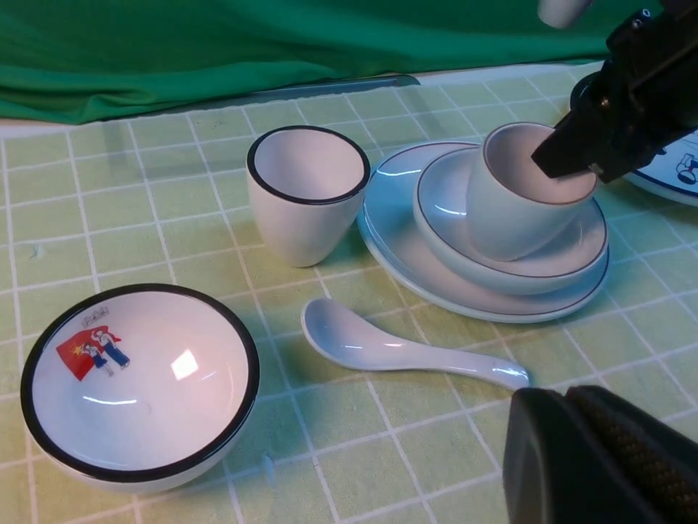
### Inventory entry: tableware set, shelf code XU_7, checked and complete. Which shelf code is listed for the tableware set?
XU_7

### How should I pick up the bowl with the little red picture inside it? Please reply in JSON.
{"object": "bowl with red picture", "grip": "hold gently by the rim or sides", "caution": "may break if dropped, so avoid squeezing hard or knocking it"}

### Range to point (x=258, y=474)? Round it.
Approx. 35 centimetres.

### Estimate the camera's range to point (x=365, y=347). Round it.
Approx. 41 centimetres.

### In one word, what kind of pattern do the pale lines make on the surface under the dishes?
Grid

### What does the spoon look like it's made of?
Glazed white ceramic

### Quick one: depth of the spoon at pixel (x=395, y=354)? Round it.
Approx. 41 centimetres.

